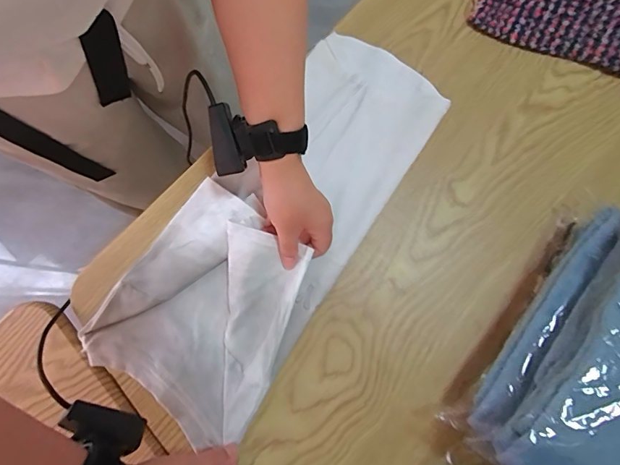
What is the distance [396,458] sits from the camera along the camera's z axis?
43.4 cm

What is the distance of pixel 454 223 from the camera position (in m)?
0.480

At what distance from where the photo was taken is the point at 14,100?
1.196ft

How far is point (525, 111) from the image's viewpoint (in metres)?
0.508

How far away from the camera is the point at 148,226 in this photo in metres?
0.488

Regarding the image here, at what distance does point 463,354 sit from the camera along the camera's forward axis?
0.454 metres

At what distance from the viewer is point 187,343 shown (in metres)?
0.450

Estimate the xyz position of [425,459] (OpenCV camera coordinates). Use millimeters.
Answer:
(117, 229, 432)

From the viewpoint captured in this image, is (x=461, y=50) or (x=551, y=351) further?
(x=461, y=50)

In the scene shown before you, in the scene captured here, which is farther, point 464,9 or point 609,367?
point 464,9

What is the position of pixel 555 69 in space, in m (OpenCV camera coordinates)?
(0.313, -0.208, 0.512)

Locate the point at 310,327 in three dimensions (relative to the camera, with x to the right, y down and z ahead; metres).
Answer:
(0.000, 0.105, 0.464)

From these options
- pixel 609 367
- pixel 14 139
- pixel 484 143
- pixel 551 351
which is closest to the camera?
pixel 609 367

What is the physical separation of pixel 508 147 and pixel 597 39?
18.2 cm

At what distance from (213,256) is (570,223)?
401mm

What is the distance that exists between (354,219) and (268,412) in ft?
0.755

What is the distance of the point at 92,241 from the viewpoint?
128.8 cm

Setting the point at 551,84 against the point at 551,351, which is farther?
the point at 551,84

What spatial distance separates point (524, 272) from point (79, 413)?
0.471 metres

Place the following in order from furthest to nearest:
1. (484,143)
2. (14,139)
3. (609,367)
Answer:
(484,143) > (14,139) > (609,367)

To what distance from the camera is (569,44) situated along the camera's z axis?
19.87 inches

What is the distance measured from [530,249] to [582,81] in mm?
231
